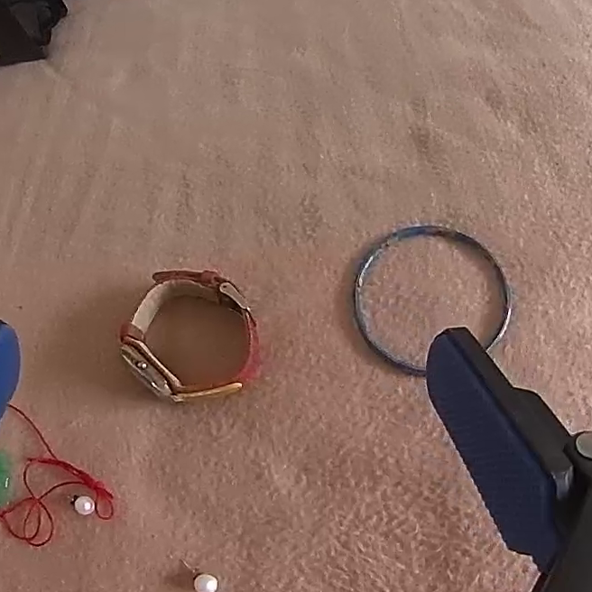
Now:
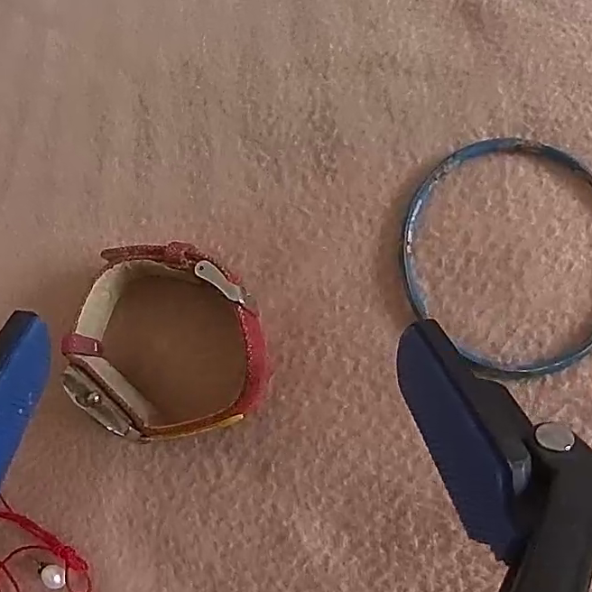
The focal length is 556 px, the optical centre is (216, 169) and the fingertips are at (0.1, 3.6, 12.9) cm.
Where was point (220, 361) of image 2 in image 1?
[227, 352]
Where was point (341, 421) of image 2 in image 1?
[306, 395]
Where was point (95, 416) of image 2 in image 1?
[143, 381]
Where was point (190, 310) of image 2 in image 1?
[209, 317]
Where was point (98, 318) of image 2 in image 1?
[147, 316]
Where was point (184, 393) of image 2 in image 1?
[199, 372]
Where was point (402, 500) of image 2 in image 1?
[344, 451]
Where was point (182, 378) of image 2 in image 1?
[198, 362]
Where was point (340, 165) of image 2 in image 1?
[319, 235]
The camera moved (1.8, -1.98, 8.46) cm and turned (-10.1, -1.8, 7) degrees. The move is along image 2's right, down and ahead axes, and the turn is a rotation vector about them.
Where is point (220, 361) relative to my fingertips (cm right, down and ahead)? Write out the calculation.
Match in image 1: (227, 352)
Lens distortion: small
Without the rotation = (227, 352) rotated by (10.1, 1.8, -7) degrees = (259, 245)
Shift in y = 245 − 361 = -116 px
Pixels from centre = 245 − 169 = 76 px
Depth = (focal length × move down − pixels from centre × move ahead) ÷ shift = (556 × (-1.98) − 76 × 8.46) ÷ (-116) = (-1100.88 − 642.96) ÷ (-116) = -1743.84 ÷ (-116) = 15.0 cm
Right of the camera ≈ 0.1 cm
Down from the camera ≈ 5.4 cm
From the fingertips = (right, down, depth) − fingertips = (0.1, 5.4, 15.0) − (0.1, 3.6, 12.9) = (0.0, 1.8, 2.1) cm
Would the fingertips close on that exact spot? no
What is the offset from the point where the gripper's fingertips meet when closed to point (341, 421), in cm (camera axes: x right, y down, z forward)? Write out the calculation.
Match in image 1: (306, 395)
Lens distortion: noticeable, but triangulation still works here
Without the rotation = (306, 395) rotated by (10.1, 1.8, -7) degrees = (339, 276)
Shift in y = 276 − 421 = -145 px
Pixels from centre = 276 − 169 = 107 px
Depth = (focal length × move down − pixels from centre × move ahead) ÷ shift = (556 × (-1.98) − 107 × 8.46) ÷ (-145) = (-1100.88 − 905.22) ÷ (-145) = -2006.1 ÷ (-145) = 13.8 cm
Right of the camera ≈ 3.4 cm
Down from the camera ≈ 6.9 cm
From the fingertips = (right, down, depth) − fingertips = (3.4, 6.9, 13.8) − (0.1, 3.6, 12.9) = (3.3, 3.3, 0.9) cm
Would the fingertips close on that exact spot? no
